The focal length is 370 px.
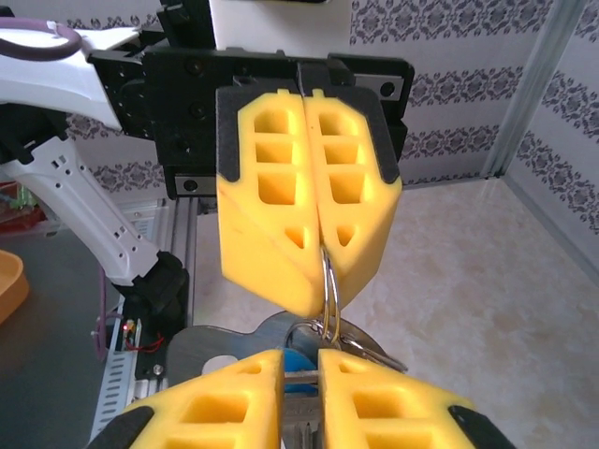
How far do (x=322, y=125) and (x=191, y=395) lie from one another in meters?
0.082

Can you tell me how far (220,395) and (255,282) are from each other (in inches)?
1.41

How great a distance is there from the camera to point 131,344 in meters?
0.574

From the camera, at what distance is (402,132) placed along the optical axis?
0.504 feet

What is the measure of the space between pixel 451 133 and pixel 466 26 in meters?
0.231

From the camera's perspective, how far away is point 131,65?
0.223 meters

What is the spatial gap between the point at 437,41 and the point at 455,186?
31.7 centimetres

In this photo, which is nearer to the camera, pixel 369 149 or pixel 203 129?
pixel 369 149

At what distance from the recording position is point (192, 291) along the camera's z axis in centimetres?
65.0

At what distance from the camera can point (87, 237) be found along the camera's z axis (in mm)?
442

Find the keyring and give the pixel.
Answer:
[336,301]

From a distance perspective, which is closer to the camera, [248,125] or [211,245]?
[248,125]

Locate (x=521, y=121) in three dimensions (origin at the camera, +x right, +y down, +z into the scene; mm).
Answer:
(495, -240, 813)

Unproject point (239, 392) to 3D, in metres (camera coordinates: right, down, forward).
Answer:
(-0.012, 0.031, 0.070)

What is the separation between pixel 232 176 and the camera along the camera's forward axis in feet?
0.311

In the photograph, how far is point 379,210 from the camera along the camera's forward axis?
0.096 meters

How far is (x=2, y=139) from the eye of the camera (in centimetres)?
35.1

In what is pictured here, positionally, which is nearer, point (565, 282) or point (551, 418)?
point (551, 418)
